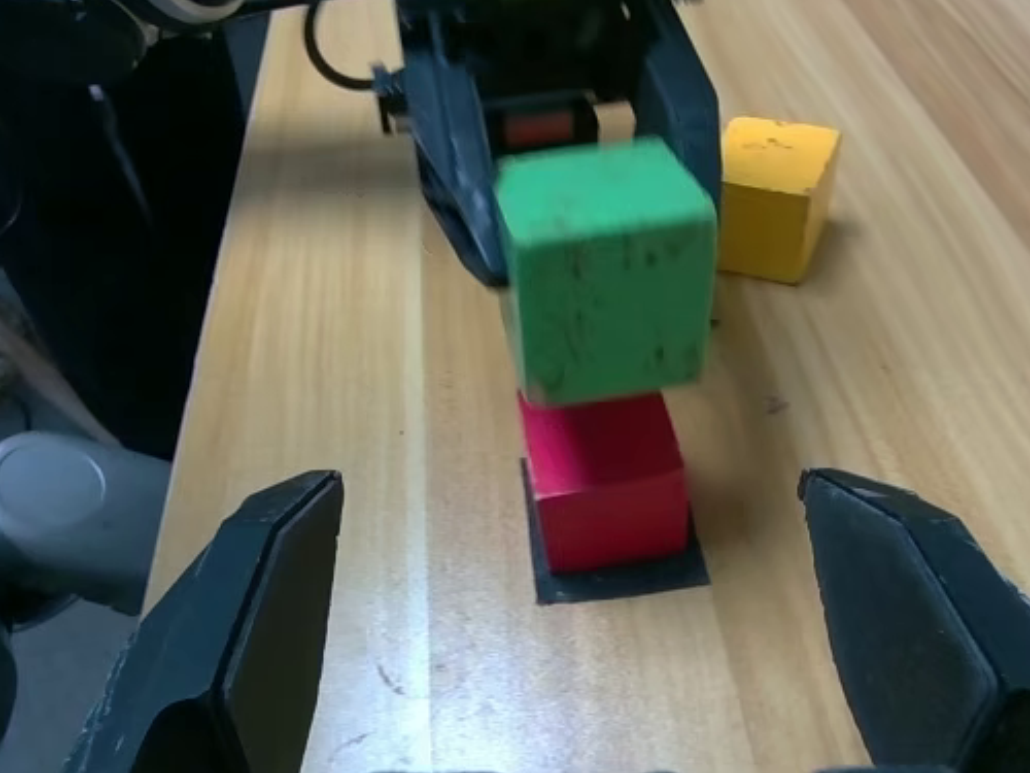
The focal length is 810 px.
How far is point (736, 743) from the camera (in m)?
0.197
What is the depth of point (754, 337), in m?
0.278
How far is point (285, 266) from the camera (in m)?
0.344
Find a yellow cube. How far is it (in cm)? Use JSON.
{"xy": [779, 167], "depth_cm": 27.0}
